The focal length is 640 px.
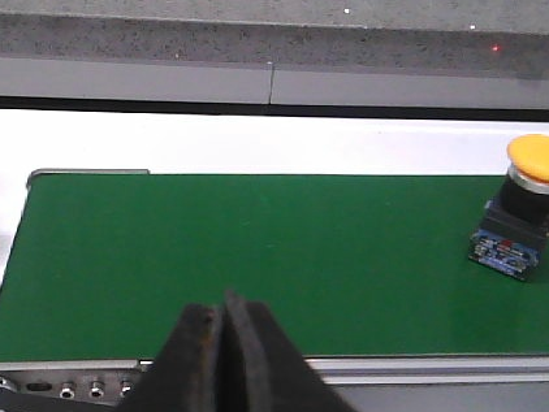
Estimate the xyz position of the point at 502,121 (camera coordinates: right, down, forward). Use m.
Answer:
(0.221, -0.082, 0.644)

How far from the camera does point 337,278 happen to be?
0.362 meters

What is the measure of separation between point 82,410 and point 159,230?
11.9cm

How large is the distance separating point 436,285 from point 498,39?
30.8 cm

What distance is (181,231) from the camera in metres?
0.379

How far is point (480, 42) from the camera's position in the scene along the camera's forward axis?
1.910 ft

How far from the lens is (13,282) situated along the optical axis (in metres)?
0.336

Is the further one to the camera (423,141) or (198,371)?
(423,141)

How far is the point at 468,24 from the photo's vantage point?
1.913 feet

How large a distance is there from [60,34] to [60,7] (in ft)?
0.076

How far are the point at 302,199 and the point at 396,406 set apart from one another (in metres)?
0.135

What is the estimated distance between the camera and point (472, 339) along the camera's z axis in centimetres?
33.8

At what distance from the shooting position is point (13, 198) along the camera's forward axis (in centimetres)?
49.0

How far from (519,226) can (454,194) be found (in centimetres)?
7.6

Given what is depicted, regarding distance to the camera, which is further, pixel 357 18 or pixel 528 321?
pixel 357 18

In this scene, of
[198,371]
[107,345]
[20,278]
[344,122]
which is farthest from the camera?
[344,122]

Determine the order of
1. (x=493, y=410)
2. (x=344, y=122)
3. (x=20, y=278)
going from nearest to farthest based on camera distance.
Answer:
(x=20, y=278) < (x=493, y=410) < (x=344, y=122)

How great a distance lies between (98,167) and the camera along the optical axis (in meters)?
0.531

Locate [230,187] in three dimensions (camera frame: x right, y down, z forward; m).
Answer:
(-0.029, -0.012, 0.416)

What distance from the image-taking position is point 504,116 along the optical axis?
0.650 m

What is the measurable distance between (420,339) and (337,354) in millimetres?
45

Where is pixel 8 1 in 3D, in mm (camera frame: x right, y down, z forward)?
(-231, -178, 539)

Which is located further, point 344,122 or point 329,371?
point 344,122
